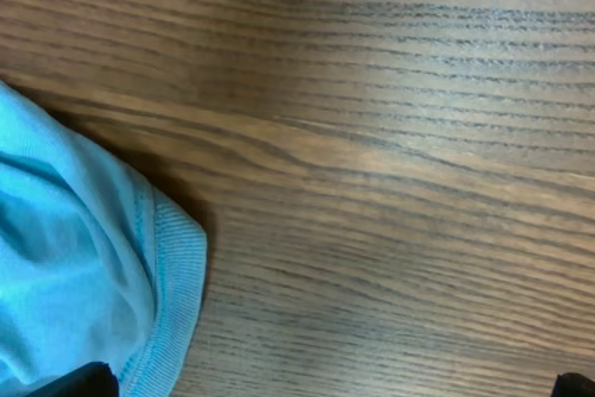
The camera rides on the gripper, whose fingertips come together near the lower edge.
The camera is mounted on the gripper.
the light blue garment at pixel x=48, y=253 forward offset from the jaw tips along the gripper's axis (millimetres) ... 73
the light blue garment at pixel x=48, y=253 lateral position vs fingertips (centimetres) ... 10.5 to the left
